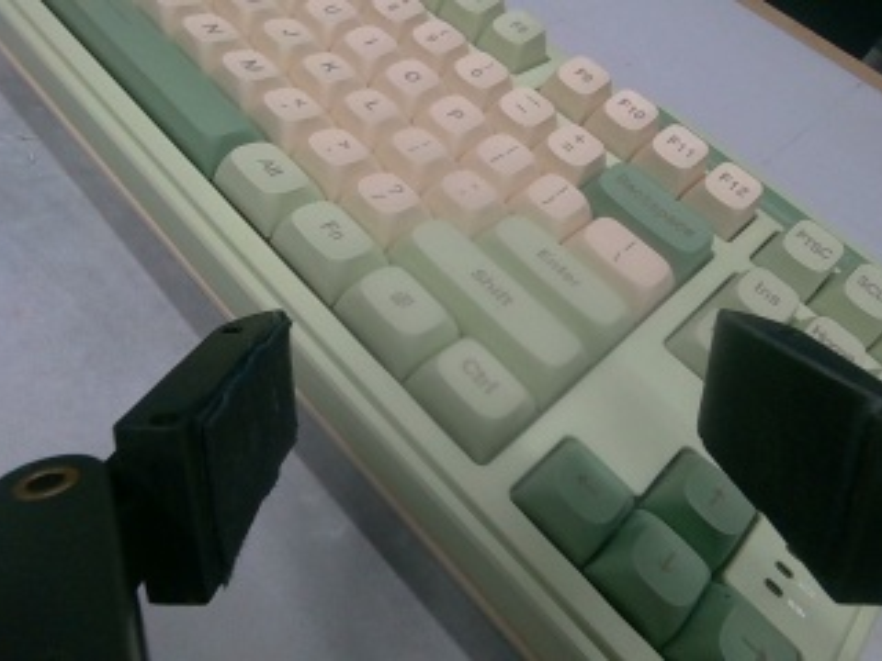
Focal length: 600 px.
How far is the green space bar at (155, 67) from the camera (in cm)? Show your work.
Physical size ≈ 1.7 cm
Edges: (130, 91), (177, 48)
Size in the image = sqrt((177 - 130)^2 + (91 - 48)^2) = 64 px
Depth = focal length * physical size / size in the image = 600 * 1.7 / 64 = 15.9 cm
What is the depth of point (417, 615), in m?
0.119
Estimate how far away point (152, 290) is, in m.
0.147
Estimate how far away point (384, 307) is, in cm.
12.5
